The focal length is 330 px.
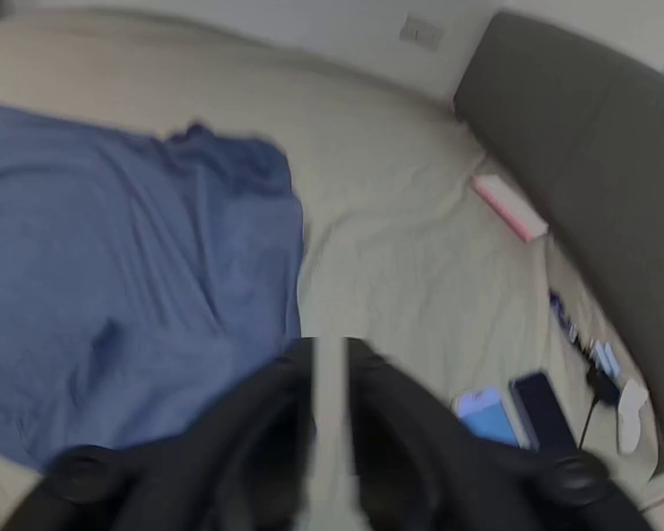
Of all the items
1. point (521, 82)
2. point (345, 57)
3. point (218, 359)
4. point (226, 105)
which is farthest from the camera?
point (345, 57)

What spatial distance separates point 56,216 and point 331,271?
36.3 cm

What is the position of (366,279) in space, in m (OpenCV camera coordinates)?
(0.046, 0.019, 0.436)

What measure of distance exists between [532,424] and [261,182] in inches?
19.75

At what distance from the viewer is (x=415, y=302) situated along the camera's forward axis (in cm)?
43.6

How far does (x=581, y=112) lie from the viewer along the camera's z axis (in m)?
0.623

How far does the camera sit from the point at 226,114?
23.69 inches

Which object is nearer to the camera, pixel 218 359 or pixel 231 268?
pixel 218 359

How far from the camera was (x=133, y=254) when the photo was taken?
33.4cm

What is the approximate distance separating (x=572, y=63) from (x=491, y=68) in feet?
1.335

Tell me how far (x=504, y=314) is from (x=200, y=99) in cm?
71.8

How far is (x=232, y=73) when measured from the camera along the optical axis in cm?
75.4

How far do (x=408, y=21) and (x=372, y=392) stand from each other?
4.592ft

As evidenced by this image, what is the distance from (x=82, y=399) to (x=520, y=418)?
0.471 m

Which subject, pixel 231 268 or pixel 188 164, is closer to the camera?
pixel 231 268

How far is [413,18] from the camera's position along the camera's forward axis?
1.024 m

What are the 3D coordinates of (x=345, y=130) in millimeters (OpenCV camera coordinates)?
(33, -314, 725)

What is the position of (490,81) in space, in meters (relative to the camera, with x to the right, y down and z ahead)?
(0.599, -0.656, 0.994)

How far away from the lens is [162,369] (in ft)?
0.888

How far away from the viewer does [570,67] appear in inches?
25.25

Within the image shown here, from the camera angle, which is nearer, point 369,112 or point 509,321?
point 509,321

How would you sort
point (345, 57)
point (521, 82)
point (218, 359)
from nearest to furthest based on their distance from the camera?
1. point (218, 359)
2. point (521, 82)
3. point (345, 57)

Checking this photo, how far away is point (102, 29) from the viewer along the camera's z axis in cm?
72.8
